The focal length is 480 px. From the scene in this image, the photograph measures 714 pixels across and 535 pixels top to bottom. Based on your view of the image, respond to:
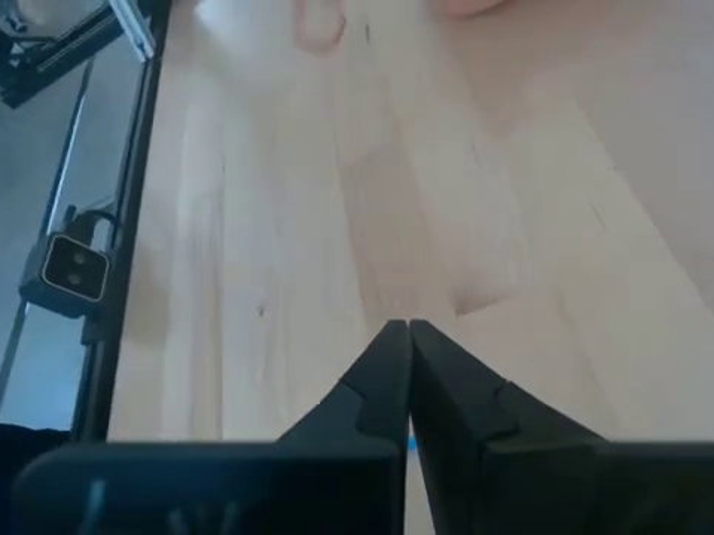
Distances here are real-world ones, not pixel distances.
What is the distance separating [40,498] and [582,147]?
0.841ft

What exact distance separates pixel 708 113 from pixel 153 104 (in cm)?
47.6

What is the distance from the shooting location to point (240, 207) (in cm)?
34.5

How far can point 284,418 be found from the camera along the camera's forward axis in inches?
9.69

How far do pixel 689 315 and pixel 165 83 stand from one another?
1.630 ft

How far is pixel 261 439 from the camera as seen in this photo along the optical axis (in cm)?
24.6

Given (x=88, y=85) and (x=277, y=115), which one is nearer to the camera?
(x=277, y=115)

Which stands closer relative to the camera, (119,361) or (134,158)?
(119,361)

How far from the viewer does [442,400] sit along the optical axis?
80 mm

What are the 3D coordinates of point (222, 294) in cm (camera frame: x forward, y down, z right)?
(31.0, 1.8, -8.6)

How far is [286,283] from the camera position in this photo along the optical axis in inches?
11.40

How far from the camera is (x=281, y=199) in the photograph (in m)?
0.326

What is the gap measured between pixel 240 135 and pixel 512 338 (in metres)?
0.275

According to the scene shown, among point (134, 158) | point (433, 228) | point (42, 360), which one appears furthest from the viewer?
point (134, 158)

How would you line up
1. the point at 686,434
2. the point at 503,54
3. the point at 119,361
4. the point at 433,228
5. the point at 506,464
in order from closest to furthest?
the point at 506,464 < the point at 686,434 < the point at 433,228 < the point at 503,54 < the point at 119,361

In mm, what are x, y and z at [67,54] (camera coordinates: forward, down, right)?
(635, -281, -380)

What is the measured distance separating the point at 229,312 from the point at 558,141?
0.693 ft

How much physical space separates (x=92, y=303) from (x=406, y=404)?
33.5cm

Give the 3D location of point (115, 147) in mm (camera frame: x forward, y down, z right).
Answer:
(476, -118, -237)

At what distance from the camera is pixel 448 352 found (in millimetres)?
86

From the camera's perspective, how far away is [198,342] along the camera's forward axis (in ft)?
0.985

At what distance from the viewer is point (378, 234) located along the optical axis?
274 millimetres

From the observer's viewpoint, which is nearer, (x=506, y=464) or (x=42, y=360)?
(x=506, y=464)
